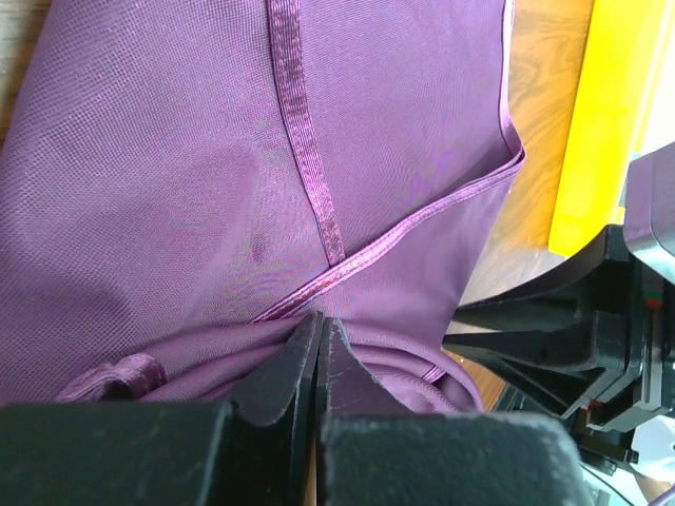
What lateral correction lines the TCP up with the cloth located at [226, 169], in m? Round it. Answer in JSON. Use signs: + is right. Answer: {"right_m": -0.02}
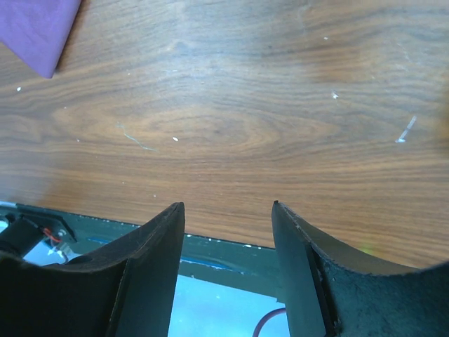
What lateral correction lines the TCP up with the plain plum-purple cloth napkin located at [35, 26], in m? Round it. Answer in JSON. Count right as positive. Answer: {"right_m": -0.19}
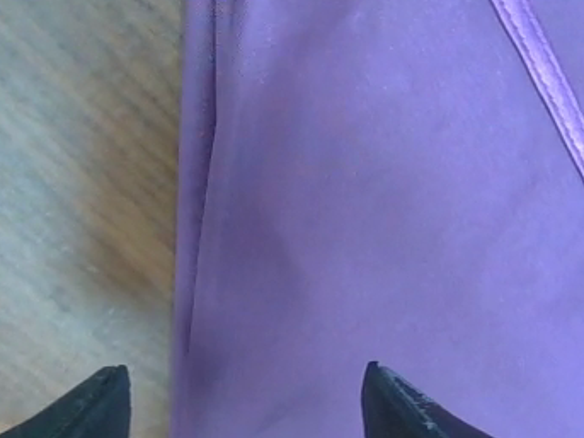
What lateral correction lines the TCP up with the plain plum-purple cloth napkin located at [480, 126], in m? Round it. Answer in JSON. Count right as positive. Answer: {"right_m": 0.06}
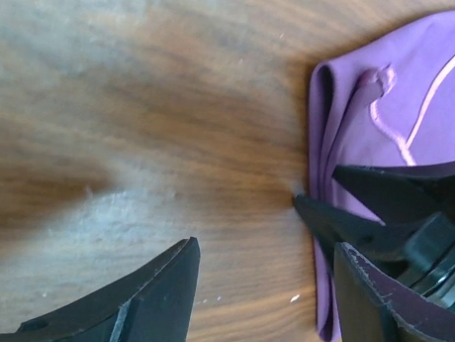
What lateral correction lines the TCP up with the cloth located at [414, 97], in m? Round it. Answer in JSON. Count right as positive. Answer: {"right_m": 0.11}
